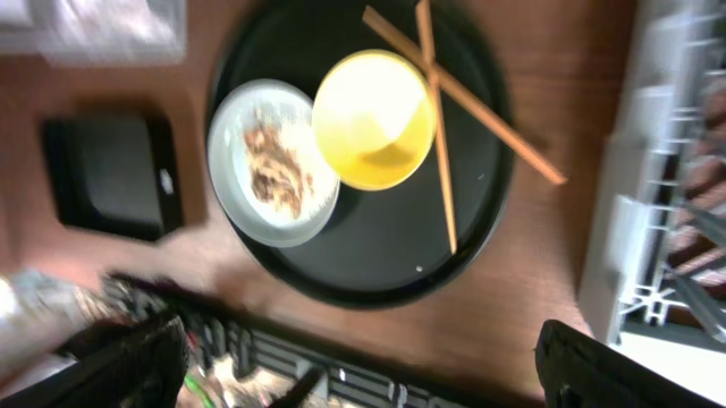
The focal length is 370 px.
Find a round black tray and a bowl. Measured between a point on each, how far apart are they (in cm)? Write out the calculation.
Round black tray: at (377, 261), depth ≈ 41.9 cm
Bowl: at (266, 101), depth ≈ 42.2 cm
Gap across the image ≈ 22.3 cm
Depth gap = 42.2 − 41.9 = 0.3 cm
Distance = √(gap across the image² + depth gap²) = √(22.3² + 0.3²) = 22.3 cm
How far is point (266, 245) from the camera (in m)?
0.48
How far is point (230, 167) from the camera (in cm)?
46.5
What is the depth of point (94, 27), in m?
0.49
